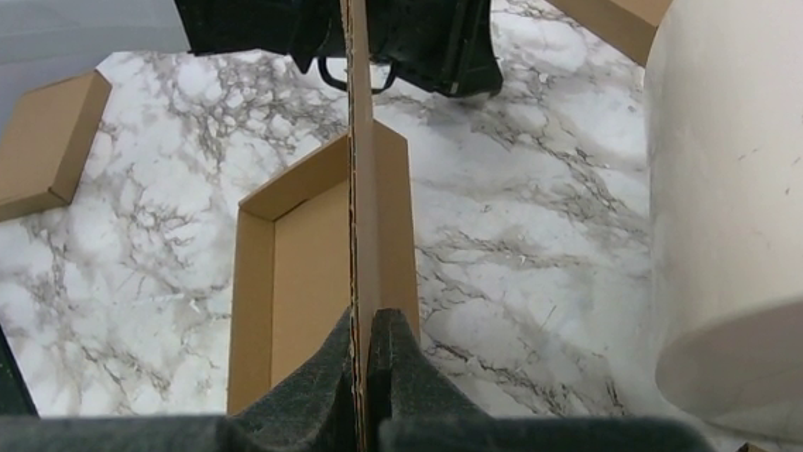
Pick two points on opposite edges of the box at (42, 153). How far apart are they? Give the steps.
Actual span ≈ 21.0 cm
Opposite edges: (14, 218), (77, 76)
Span in the image = √((77 - 14)² + (218 - 76)²) = 155 px
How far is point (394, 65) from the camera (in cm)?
47.7
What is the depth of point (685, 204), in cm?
22.2
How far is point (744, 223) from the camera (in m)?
0.186
